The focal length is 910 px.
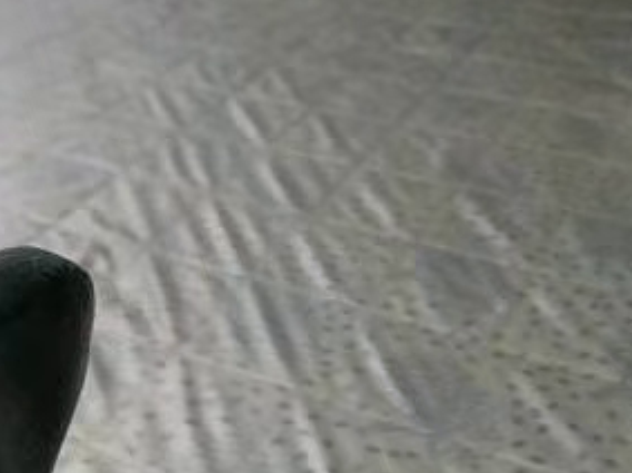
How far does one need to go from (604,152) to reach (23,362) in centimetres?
83.7

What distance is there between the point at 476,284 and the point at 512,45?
464mm

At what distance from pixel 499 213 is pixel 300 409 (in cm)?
28.0

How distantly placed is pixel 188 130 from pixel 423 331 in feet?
1.218

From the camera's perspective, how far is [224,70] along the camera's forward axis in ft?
3.359

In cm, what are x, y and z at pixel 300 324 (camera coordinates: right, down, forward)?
(-1.1, 6.4, 66.1)

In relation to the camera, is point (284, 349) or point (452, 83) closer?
point (284, 349)

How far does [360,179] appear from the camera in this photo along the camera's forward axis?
82.5cm

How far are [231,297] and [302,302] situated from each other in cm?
5.5

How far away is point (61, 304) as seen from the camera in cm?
9.5

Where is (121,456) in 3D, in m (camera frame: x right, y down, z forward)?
(-0.121, 0.137, 0.564)

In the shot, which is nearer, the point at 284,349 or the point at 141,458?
the point at 141,458

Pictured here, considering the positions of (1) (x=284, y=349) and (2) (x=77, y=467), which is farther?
(1) (x=284, y=349)

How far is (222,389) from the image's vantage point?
0.609 m

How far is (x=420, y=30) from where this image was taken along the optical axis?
1110 millimetres

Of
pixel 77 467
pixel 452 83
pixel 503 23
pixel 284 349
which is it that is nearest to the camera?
pixel 77 467

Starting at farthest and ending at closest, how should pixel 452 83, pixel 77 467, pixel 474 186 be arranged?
pixel 452 83 → pixel 474 186 → pixel 77 467

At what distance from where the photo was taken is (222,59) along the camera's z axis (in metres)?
1.053

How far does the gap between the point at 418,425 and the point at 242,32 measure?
0.669 m

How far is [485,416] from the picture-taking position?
58.3cm

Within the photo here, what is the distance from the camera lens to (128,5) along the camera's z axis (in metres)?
1.195

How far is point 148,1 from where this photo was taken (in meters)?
1.209

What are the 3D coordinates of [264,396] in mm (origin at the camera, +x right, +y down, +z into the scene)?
(-34, 106, 604)
